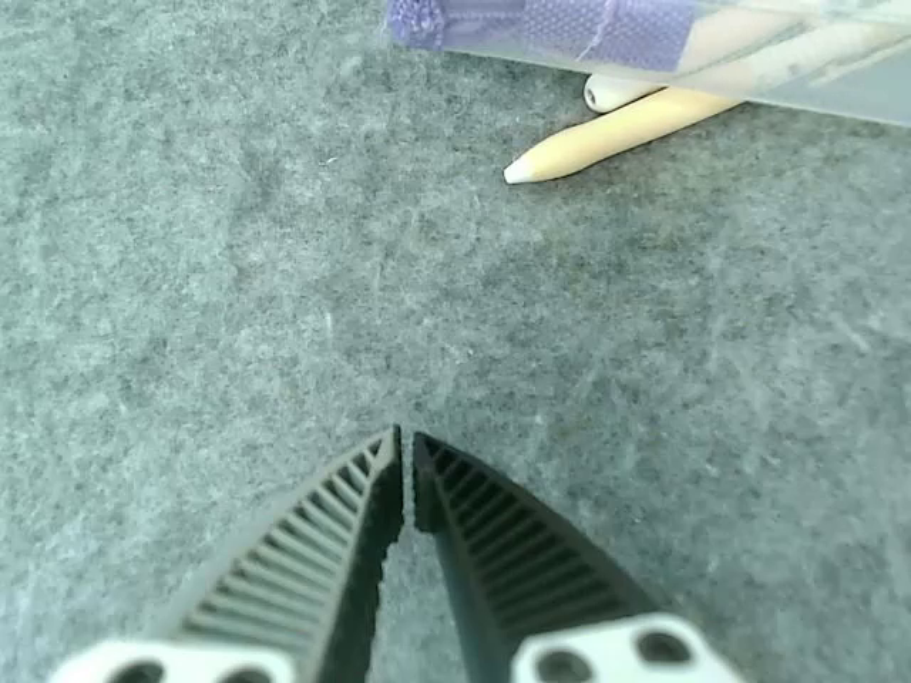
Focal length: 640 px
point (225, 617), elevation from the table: 7 cm
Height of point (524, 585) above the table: 6 cm
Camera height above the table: 15 cm
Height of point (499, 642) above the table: 7 cm
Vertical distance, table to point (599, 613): 7 cm
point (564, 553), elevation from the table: 6 cm
